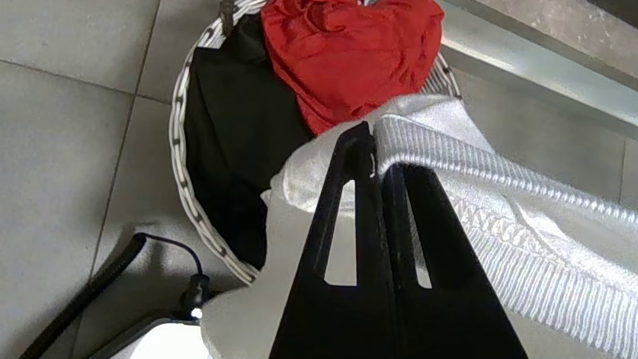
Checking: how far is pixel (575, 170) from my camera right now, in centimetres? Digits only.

125

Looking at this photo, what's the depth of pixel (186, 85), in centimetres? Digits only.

51

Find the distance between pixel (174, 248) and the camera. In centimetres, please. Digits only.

82

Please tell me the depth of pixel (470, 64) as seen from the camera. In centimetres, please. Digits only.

106

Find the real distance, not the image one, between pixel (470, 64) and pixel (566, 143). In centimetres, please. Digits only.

39

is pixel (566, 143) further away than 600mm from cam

Yes

